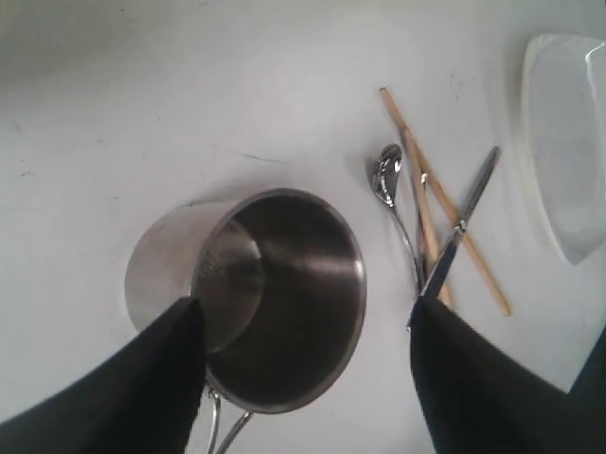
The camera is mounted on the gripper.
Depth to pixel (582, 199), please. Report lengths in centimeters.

51.3 centimeters.

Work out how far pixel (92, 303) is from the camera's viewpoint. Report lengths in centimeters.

21.0 centimeters.

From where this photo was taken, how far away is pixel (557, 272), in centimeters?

47.6 centimeters.

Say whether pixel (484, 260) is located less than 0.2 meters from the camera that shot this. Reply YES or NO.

NO.

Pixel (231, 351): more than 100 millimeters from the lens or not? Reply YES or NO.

YES.

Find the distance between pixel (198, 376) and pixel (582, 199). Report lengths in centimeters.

52.3 centimeters.

